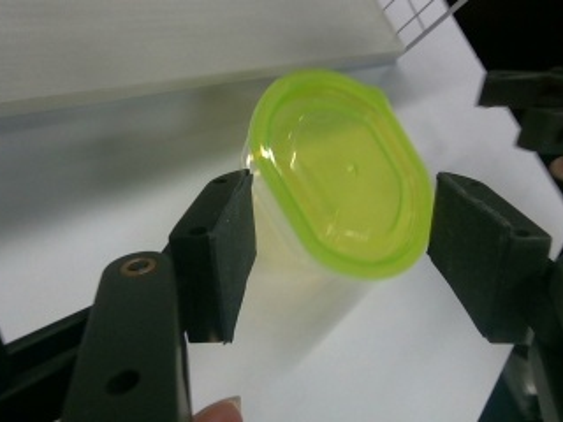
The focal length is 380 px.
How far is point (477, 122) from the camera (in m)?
0.429
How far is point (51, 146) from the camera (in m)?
0.159
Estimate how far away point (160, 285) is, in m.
0.068
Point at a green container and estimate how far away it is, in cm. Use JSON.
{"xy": [335, 160], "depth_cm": 17.2}
